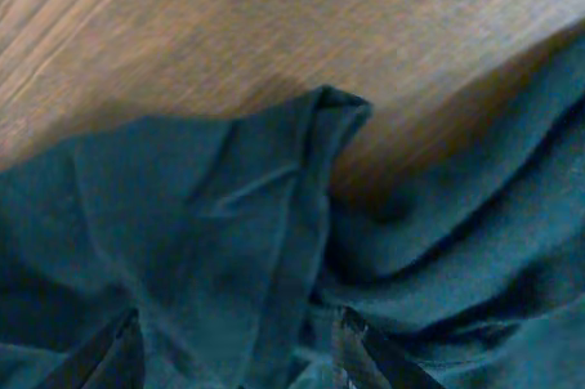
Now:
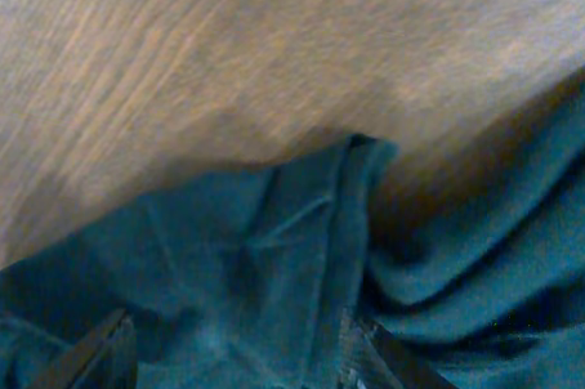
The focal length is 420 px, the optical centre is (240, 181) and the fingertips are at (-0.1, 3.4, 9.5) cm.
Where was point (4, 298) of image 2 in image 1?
out of view
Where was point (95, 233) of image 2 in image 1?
[3, 185]
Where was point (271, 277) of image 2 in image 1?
[217, 254]
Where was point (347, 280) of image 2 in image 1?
[305, 263]
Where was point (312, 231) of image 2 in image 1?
[271, 200]
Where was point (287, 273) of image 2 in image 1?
[237, 251]
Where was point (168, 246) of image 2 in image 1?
[91, 206]
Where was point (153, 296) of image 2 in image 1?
[69, 268]
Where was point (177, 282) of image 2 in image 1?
[98, 252]
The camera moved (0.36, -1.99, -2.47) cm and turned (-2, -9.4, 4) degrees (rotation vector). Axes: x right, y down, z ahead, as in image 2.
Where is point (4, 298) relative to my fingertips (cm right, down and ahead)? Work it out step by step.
In image 1: out of view, so can't triangulate
Estimated depth: about 16.7 cm
Right of the camera = (x - centre x) * depth / focal length = (4 - 240) * 16.7 / 420 = -9.4 cm
Down from the camera = (y - centre y) * depth / focal length = (298 - 181) * 16.7 / 420 = 4.7 cm
Offset = (right, down, depth) - fingertips = (-9.4, 4.7, 16.7) - (-0.1, 3.4, 9.5) = (-9.3, 1.3, 7.2) cm
Is that point where the fingertips would close? no
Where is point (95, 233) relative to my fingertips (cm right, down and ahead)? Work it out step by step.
In image 1: (3, 185)
Lens distortion: small
Without the rotation = (3, 185) rotated by (2, 9.4, -4) degrees = (87, 184)
Parallax in y = 184 - 233 = -49 px
Pixels from centre = 184 - 181 = 3 px
Depth = (focal length * move down - pixels from centre * move ahead) / parallax = (420 * (-1.99) - 3 * (-2.47)) / (-49) = (-835.8 - (-7.41)) / (-49) = -828.39 / (-49) = 16.9 cm
Right of the camera = (x - centre x) * depth / focal length = (95 - 240) * 16.9 / 420 = -5.8 cm
Down from the camera = (y - centre y) * depth / focal length = (233 - 181) * 16.9 / 420 = 2.1 cm
Offset = (right, down, depth) - fingertips = (-5.8, 2.1, 16.9) - (-0.1, 3.4, 9.5) = (-5.7, -1.3, 7.4) cm
Is that point where the fingertips would close? no
